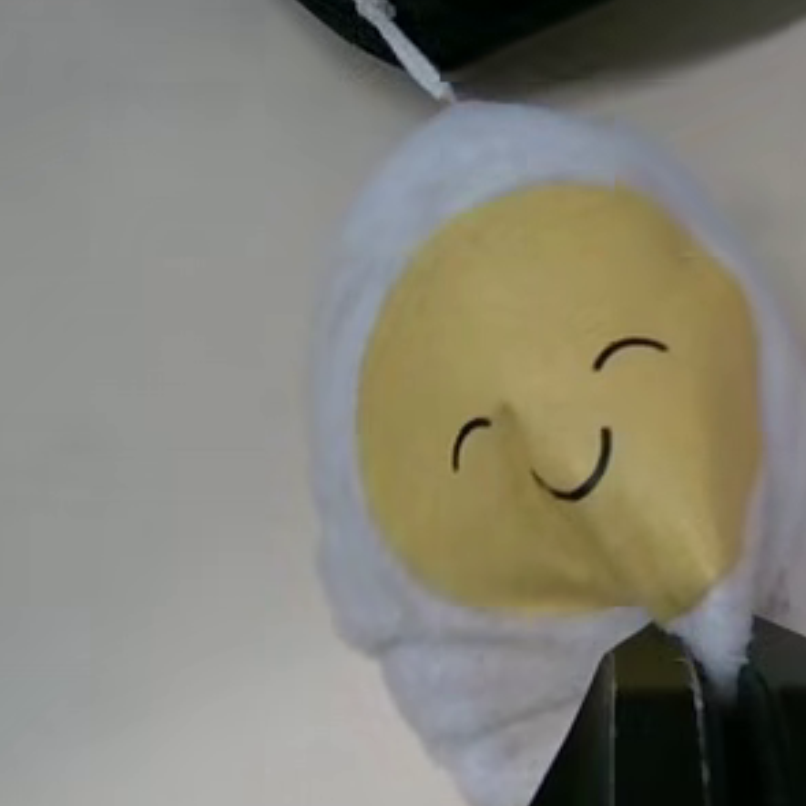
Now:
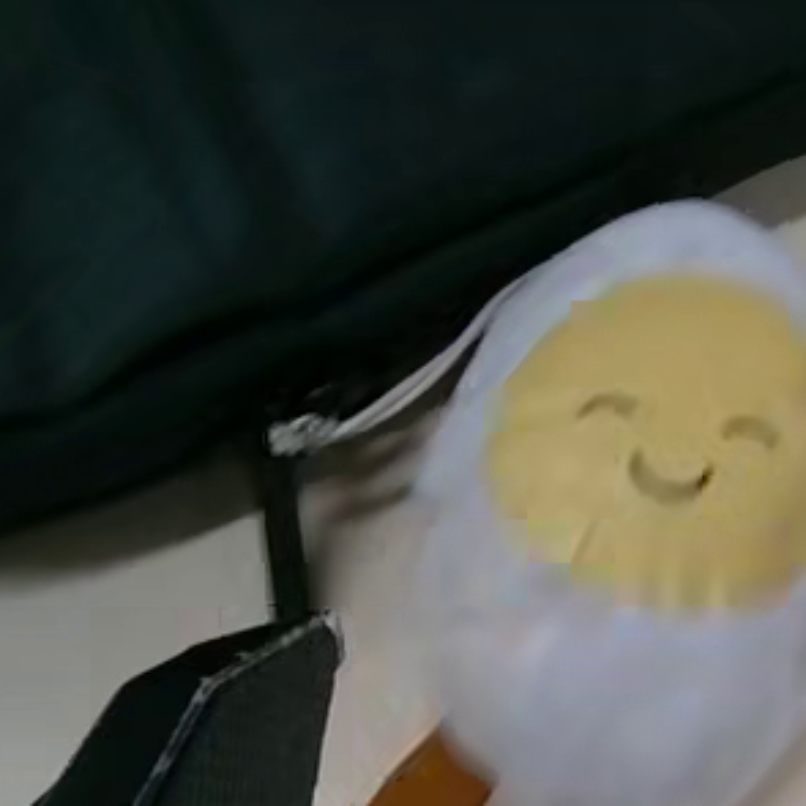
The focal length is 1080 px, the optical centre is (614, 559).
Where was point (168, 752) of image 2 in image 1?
on the gripper
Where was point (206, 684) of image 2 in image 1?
on the gripper
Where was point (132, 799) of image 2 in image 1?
on the gripper
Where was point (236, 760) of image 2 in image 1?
on the gripper
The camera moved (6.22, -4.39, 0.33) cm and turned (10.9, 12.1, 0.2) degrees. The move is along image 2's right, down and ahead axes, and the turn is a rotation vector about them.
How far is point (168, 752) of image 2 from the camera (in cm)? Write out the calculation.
Same point in image 1: it moves with the camera, so can't triangulate
Depth ~ 6.8 cm
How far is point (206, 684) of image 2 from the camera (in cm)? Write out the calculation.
Same point in image 1: it moves with the camera, so can't triangulate
Depth ~ 7.6 cm
